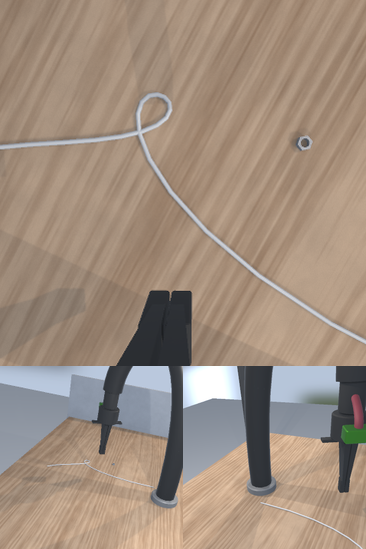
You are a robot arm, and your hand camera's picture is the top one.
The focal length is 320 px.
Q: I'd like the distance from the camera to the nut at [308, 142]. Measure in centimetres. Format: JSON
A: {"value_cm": 23}
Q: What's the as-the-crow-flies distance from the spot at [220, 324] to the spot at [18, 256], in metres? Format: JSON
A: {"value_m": 0.16}
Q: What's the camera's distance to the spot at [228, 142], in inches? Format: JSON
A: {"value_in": 9}
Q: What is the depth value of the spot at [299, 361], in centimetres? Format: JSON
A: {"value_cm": 24}
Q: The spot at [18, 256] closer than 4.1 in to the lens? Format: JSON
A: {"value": false}
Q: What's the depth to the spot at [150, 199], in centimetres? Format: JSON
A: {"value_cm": 24}
